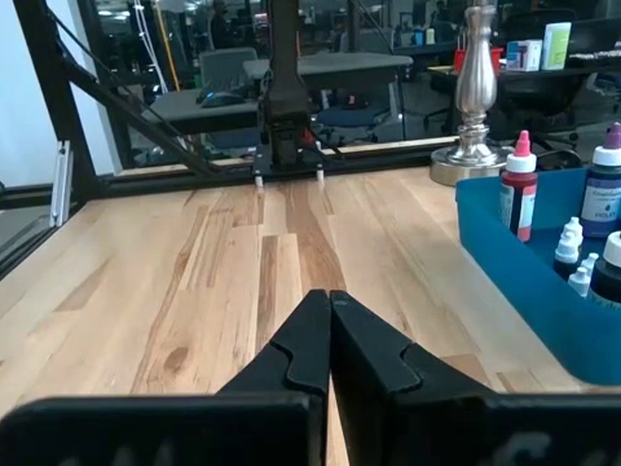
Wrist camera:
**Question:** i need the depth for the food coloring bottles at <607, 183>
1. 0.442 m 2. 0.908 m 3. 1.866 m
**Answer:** 1

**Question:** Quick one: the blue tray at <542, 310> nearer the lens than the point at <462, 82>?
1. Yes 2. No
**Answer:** 1

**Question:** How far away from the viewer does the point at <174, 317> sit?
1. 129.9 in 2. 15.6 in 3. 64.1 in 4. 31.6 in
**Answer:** 2

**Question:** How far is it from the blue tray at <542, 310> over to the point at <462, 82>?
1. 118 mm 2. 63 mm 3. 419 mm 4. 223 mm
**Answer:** 3

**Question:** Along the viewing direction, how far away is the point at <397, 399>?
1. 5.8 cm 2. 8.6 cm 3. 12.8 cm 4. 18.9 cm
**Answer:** 1

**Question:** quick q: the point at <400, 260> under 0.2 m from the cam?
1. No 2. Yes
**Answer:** 1

